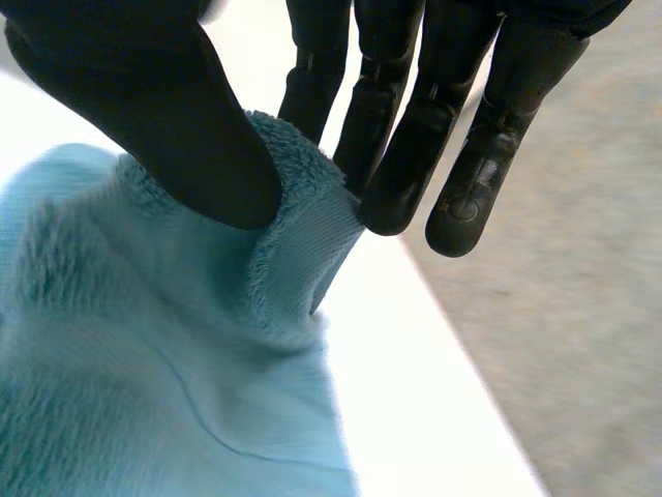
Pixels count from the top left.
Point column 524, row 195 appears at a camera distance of 67.9 cm.
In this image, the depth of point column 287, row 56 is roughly 64.0 cm.
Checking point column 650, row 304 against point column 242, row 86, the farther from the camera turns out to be point column 242, row 86.
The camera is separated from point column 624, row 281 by 54.6 cm.
